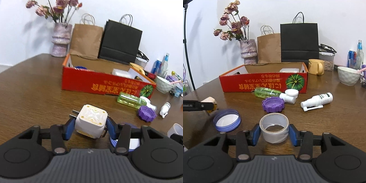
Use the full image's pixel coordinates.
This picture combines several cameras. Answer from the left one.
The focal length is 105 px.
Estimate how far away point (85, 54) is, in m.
0.676
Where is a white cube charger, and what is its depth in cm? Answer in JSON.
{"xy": [91, 120], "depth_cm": 13.6}
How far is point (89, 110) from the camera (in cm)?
15.0
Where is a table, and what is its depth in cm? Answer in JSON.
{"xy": [21, 91], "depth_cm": 24.2}
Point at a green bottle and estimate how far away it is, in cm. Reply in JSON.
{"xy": [130, 100], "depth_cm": 28.2}
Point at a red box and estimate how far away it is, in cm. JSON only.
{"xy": [105, 85], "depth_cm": 30.1}
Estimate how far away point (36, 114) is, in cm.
19.0
